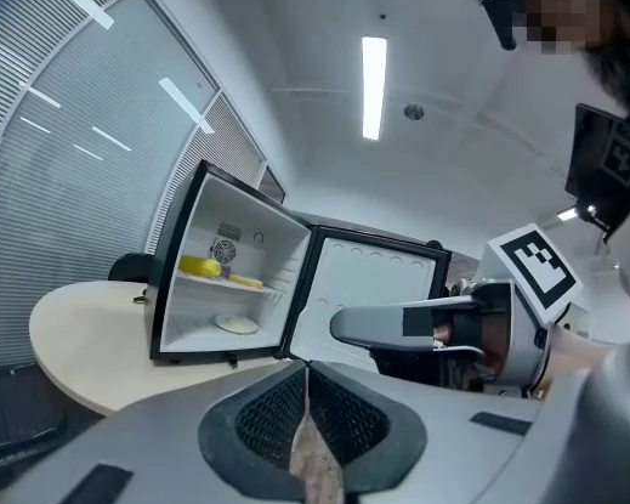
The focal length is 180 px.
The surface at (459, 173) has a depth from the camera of 2.7 m.
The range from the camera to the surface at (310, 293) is 0.6 m.
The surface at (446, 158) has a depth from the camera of 2.7 m.
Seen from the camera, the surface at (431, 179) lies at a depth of 2.8 m.
